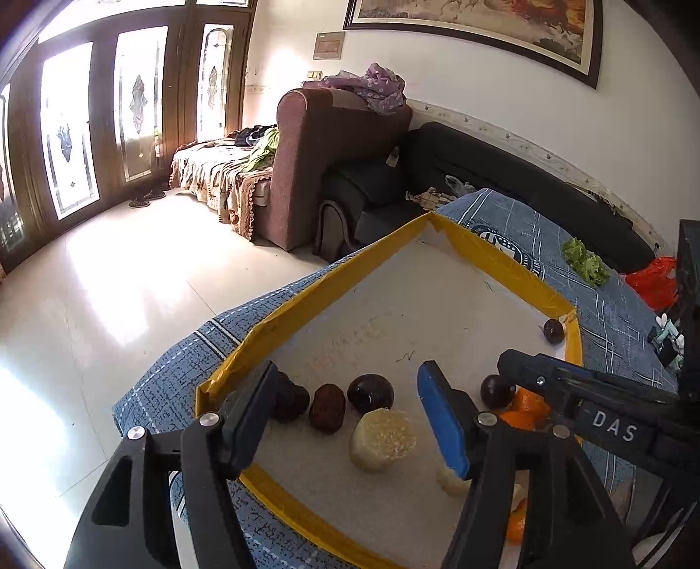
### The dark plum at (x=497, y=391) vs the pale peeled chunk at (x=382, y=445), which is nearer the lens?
The pale peeled chunk

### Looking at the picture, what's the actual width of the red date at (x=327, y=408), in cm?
2.0 cm

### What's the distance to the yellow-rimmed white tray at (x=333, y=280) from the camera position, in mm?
193 mm

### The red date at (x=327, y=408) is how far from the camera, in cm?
14.2 cm

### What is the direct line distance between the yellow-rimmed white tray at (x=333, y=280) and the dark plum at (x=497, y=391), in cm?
14.8 cm

